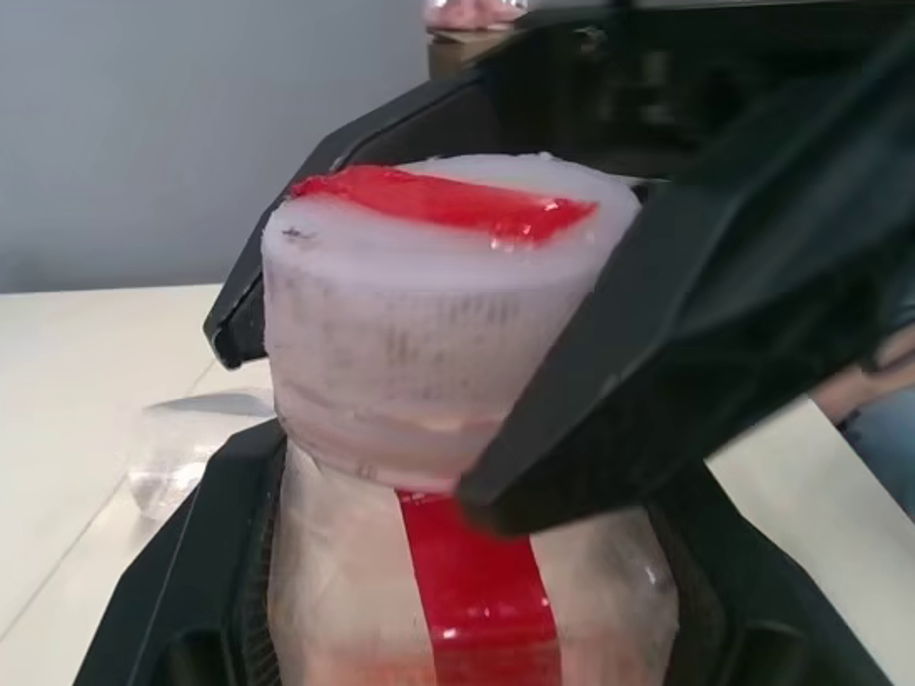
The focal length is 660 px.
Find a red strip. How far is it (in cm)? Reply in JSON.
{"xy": [493, 635], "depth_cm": 6.1}
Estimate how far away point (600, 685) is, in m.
0.064
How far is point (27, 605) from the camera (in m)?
0.300
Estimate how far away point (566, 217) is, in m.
0.061
